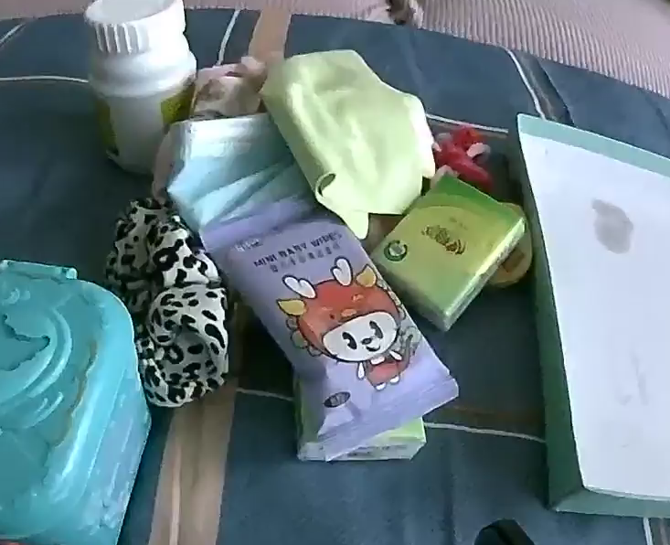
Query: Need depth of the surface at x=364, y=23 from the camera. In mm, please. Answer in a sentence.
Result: In this image, the depth of the surface at x=364, y=23 is roughly 441mm.
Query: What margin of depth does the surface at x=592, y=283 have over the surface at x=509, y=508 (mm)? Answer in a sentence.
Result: The distance from the camera to the surface at x=592, y=283 exceeds that to the surface at x=509, y=508 by 81mm.
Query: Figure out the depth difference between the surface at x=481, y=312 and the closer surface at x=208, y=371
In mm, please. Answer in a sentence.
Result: With the surface at x=208, y=371 set to zero depth, the surface at x=481, y=312 sits at 65mm.
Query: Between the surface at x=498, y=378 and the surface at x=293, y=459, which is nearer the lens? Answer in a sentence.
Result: Measured from the camera, the closer of the surface at x=293, y=459 and the surface at x=498, y=378 is the surface at x=293, y=459.
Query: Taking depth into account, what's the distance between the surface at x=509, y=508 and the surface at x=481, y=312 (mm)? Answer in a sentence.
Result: The segment joining the surface at x=509, y=508 and the surface at x=481, y=312 has a length of 94mm.
